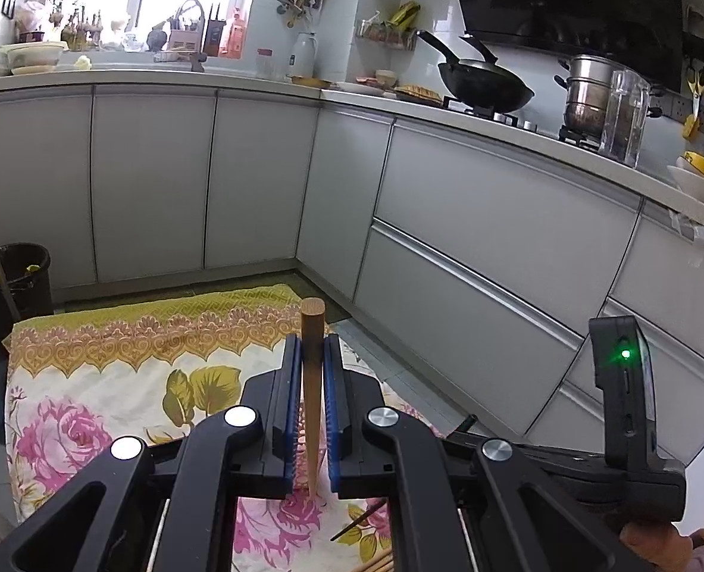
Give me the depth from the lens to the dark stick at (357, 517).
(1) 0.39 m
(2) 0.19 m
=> 1
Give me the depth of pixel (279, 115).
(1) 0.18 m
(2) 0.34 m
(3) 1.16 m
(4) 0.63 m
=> 3
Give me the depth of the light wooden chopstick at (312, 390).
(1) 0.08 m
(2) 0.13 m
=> 2
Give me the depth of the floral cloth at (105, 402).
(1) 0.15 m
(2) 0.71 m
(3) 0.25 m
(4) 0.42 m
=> 4
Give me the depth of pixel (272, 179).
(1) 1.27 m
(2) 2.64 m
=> 1
